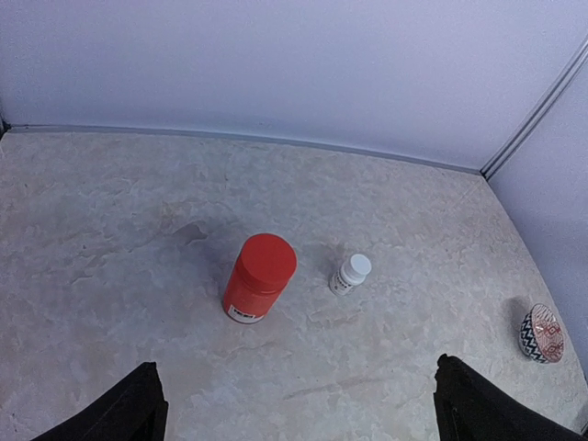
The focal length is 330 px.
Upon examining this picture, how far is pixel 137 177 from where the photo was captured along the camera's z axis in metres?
0.417

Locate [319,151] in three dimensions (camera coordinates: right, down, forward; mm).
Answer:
(45, -129, 591)

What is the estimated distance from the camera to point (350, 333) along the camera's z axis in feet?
1.259

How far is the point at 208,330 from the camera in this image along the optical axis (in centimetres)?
32.9

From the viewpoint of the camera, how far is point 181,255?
37.2 cm

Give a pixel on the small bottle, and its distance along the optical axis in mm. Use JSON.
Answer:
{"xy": [350, 273], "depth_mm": 379}

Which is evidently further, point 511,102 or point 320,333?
point 511,102

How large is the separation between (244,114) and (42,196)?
351 mm

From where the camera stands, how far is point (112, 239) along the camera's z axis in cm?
35.0

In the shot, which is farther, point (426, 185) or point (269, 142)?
point (426, 185)

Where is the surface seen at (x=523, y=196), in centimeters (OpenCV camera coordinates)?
(64.1, -7.0, 75.6)

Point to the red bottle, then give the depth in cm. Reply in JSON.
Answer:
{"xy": [260, 289], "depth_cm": 27.8}

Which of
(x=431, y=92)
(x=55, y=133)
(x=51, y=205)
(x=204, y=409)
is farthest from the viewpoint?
(x=431, y=92)

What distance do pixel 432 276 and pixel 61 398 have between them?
20.97 inches

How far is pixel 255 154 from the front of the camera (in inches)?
20.70

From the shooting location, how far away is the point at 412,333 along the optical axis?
16.22 inches

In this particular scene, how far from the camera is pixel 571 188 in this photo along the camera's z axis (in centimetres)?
61.7

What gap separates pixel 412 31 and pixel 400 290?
1.383ft

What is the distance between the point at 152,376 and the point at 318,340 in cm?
29.9
